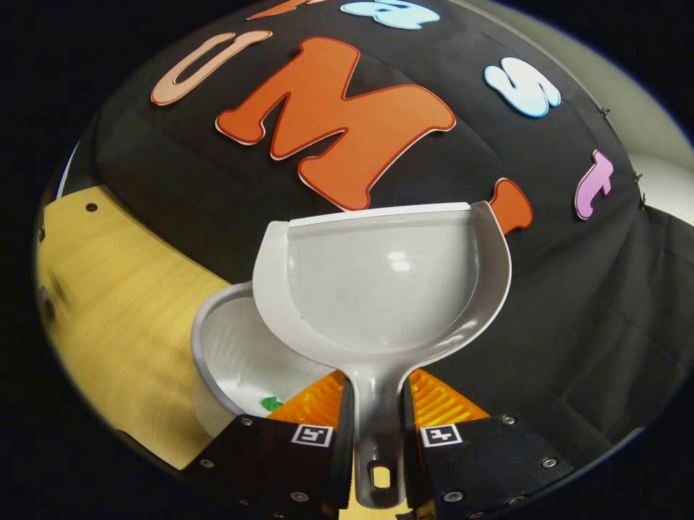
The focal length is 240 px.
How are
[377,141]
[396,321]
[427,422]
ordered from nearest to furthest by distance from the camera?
[427,422]
[396,321]
[377,141]

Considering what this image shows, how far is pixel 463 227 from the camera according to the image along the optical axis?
16.3cm

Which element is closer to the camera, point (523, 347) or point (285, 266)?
point (285, 266)

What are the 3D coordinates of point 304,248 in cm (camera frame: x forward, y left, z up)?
(18.5, 3.4, 1.1)

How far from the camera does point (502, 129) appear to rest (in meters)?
0.331

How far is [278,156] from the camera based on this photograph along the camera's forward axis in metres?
0.386

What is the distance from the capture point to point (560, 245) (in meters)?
0.426

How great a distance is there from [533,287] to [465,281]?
0.471 m

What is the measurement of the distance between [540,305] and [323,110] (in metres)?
0.693

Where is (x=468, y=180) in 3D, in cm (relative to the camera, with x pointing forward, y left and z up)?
(39.2, -23.6, 18.4)

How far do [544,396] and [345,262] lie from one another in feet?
2.219

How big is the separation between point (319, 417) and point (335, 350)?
0.220 ft

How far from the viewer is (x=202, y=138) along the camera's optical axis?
1.129ft

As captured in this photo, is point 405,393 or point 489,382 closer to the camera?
point 405,393

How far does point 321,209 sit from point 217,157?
0.260m

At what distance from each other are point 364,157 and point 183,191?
391mm

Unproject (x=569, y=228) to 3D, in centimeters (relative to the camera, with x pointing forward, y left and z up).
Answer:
(41.7, -61.2, 10.8)

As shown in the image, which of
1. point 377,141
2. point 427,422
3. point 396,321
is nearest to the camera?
point 427,422

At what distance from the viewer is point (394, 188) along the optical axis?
40.9cm

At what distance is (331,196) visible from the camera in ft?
1.378

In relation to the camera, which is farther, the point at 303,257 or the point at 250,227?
the point at 250,227

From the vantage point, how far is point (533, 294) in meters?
0.433
